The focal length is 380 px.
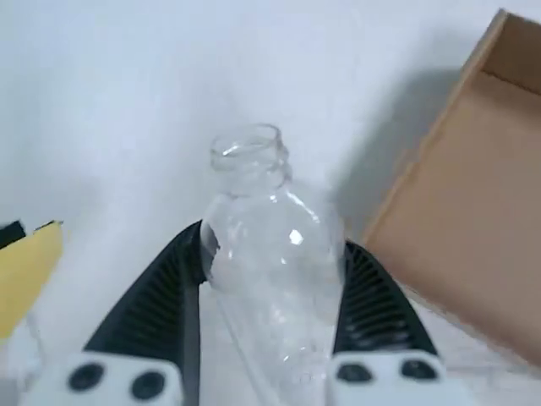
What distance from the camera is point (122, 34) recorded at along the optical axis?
308 mm

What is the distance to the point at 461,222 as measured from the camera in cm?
22.9

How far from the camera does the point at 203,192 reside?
25.6 cm

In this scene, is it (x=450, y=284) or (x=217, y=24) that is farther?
(x=217, y=24)

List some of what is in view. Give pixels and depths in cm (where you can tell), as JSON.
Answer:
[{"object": "cardboard box", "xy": [473, 212], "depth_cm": 23.0}, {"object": "clear bottle", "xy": [270, 255]}]

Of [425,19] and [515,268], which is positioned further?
[425,19]

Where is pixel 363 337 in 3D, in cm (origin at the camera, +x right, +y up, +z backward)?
(2.0, -3.2, -9.0)

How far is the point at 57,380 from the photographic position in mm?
72

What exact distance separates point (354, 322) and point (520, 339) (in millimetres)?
161

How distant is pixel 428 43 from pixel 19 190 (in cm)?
31.2

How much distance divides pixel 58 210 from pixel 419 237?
0.24 m

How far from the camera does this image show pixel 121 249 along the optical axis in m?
0.25

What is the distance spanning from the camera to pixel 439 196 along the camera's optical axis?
0.771 ft

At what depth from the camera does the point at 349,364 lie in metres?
0.08

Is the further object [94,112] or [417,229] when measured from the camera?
[94,112]

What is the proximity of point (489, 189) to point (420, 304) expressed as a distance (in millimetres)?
83

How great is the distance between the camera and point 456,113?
0.25 m

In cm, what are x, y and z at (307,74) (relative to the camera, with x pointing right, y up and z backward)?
(2.1, 9.3, -27.4)
